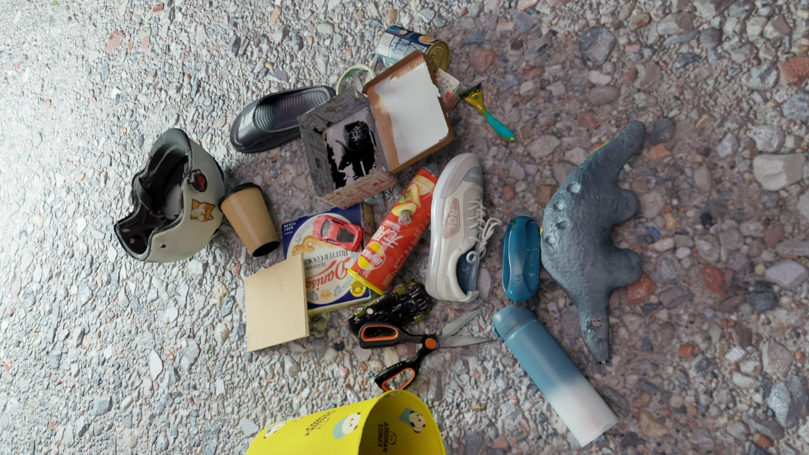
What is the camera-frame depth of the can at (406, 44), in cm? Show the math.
Edges: (377, 46), (449, 53)
Actual size parallel to the image plane ~ 12.8 cm
Size in pixels = sqrt((449 - 377)**2 + (53 - 46)**2) = 72 px
Focal length ~ 580 px
Depth = focal length * actual size / size in pixels = 580 * 12.8 / 72 = 103.1 cm
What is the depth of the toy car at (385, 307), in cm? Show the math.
Edges: (352, 333), (425, 290)
Actual size parallel to the image plane ~ 14.4 cm
Size in pixels = sqrt((425 - 352)**2 + (333 - 290)**2) = 85 px
Depth = focal length * actual size / size in pixels = 580 * 14.4 / 85 = 98.3 cm
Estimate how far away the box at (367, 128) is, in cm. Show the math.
Edges: (309, 172), (442, 97)
Actual size parallel to the image plane ~ 25.9 cm
Size in pixels = sqrt((442 - 309)**2 + (172 - 97)**2) = 153 px
Depth = focal length * actual size / size in pixels = 580 * 25.9 / 153 = 98.2 cm
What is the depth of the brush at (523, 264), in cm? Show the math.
Edges: (523, 215), (520, 302)
Actual size parallel to the image plane ~ 12.8 cm
Size in pixels = sqrt((523 - 520)**2 + (302 - 215)**2) = 87 px
Depth = focal length * actual size / size in pixels = 580 * 12.8 / 87 = 85.3 cm
